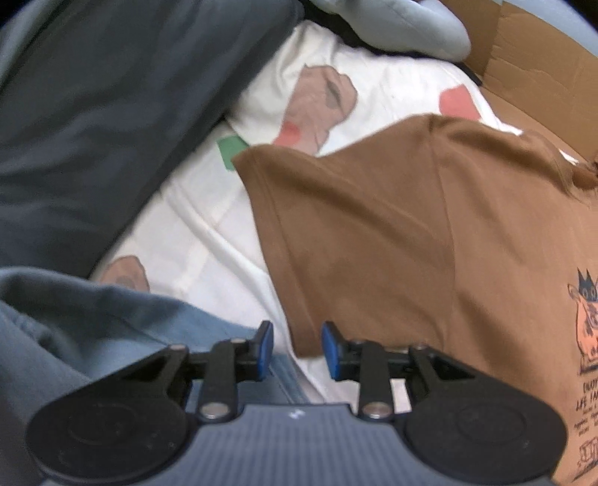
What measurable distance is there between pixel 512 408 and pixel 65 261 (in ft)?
1.047

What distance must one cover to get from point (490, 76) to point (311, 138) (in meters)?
0.455

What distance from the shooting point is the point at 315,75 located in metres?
0.261

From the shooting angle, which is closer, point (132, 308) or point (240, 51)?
point (132, 308)

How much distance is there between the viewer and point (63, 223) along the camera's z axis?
0.584ft

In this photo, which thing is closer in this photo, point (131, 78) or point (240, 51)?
point (131, 78)

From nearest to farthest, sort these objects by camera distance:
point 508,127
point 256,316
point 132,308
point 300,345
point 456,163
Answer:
point 132,308
point 300,345
point 256,316
point 456,163
point 508,127

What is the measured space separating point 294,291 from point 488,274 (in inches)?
6.27

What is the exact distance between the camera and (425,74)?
24.8 centimetres

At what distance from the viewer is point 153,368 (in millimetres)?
82

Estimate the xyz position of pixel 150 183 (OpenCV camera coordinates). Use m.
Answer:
(-0.153, -0.078, 0.251)

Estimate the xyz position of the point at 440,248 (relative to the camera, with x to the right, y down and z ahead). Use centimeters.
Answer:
(11.4, -0.8, 19.9)

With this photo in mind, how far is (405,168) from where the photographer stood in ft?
0.730

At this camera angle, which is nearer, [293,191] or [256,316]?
[256,316]

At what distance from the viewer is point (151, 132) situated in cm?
22.0

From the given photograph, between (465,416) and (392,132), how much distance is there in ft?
0.823

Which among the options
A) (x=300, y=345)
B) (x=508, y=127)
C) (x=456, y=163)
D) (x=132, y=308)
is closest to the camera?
(x=132, y=308)

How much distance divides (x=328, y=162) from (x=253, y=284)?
0.132 m

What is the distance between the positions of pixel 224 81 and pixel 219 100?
24 mm

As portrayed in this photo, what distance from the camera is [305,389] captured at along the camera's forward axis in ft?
0.518

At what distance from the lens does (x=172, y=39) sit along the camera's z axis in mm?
181

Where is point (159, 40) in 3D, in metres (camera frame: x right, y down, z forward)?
(-0.129, -0.205, 0.174)

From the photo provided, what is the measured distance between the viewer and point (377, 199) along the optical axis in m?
0.218
